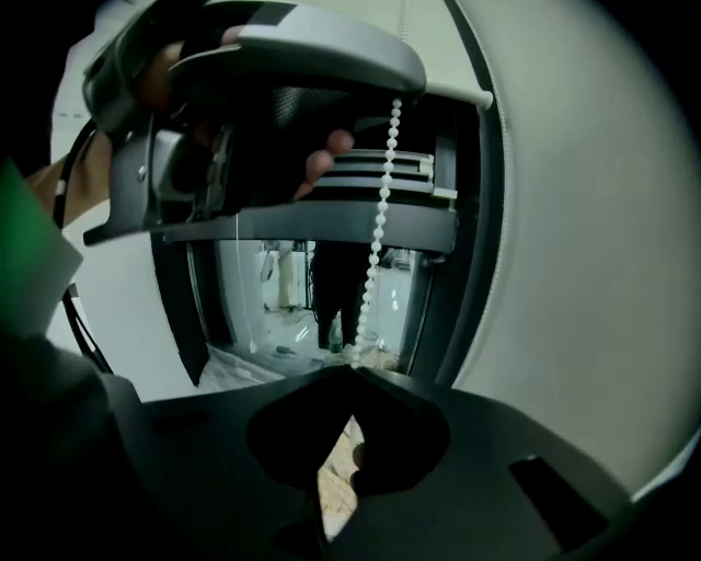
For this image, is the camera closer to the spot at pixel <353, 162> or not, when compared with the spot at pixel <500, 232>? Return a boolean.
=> false
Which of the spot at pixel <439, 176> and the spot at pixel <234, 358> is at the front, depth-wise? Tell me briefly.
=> The spot at pixel <439, 176>, I think.
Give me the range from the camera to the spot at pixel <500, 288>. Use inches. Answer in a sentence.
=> I'd say 6.3 in.
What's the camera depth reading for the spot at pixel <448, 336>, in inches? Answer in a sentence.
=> I'd estimate 8.3 in.
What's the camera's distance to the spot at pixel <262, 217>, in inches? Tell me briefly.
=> Somewhere near 10.4 in.
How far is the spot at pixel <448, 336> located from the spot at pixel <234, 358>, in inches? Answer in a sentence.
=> I get 32.6 in.
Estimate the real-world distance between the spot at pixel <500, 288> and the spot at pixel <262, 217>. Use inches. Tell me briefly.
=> Close to 14.7 in.
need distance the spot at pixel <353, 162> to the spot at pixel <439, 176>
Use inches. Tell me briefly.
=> 4.8 in or so.
